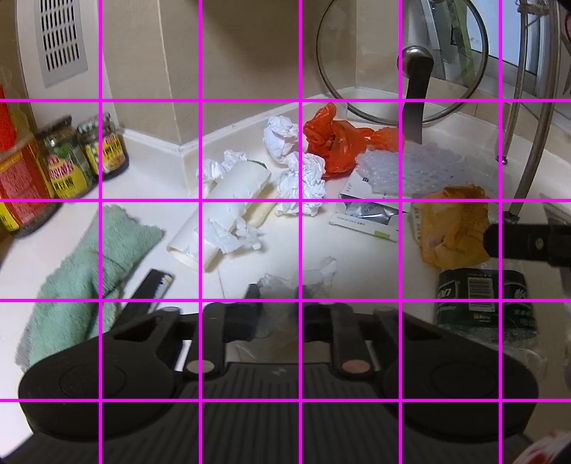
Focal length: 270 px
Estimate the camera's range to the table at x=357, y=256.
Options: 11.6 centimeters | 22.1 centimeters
22.1 centimeters
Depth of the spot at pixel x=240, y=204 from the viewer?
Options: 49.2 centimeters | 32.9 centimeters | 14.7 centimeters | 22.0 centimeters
22.0 centimeters
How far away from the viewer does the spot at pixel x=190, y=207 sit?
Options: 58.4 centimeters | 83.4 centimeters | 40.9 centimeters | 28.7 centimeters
28.7 centimeters
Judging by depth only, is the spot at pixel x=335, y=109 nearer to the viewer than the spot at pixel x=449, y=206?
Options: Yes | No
No
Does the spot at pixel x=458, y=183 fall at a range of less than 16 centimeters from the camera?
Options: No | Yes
No
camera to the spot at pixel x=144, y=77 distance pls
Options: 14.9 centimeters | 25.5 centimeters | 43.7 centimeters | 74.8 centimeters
25.5 centimeters
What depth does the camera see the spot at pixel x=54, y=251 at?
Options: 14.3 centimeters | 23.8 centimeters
23.8 centimeters
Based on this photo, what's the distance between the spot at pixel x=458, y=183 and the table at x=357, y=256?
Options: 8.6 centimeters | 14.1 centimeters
14.1 centimeters
